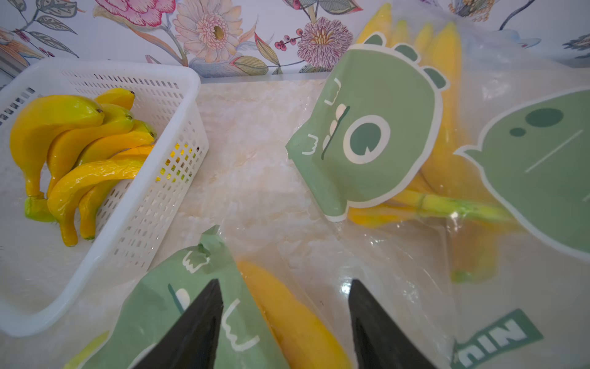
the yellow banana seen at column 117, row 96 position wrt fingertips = left by 241 millimetres, up by 52 millimetres and forward by 240 millimetres
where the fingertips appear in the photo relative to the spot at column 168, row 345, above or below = above
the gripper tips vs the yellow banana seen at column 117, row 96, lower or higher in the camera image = lower
